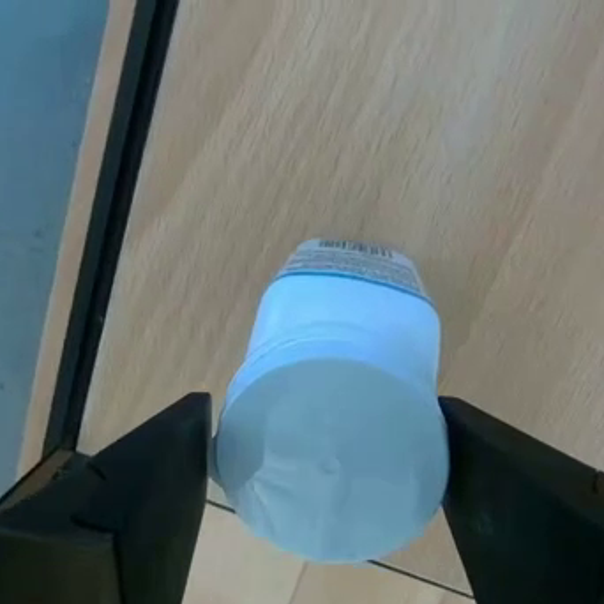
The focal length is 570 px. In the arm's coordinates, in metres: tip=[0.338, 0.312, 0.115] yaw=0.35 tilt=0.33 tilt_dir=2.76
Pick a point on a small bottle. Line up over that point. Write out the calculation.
Small bottle: pixel (332, 447)
Where the gripper would land: (326, 423)
Offset right in the image ~ 0.005 m
Offset up in the image ~ 0.004 m
Image right, in the arm's axes = (cos(yaw), sin(yaw)) = (cos(0.35), sin(0.35)) = (0.939, 0.343)
Image up, in the arm's axes = (-sin(yaw), cos(yaw)) = (-0.343, 0.939)
Move = offset right * image right + offset up * image up = 0.005 * (0.939, 0.343) + 0.004 * (-0.343, 0.939) = (0.003, 0.005) m
New position = tip + move = (0.338, 0.312) + (0.003, 0.005) = (0.341, 0.317) m
Distance to move = sqrt(0.003**2 + 0.005**2) = 0.006 m
Already lined up (within 0.02 m)? 0.006 < 0.02, so yes
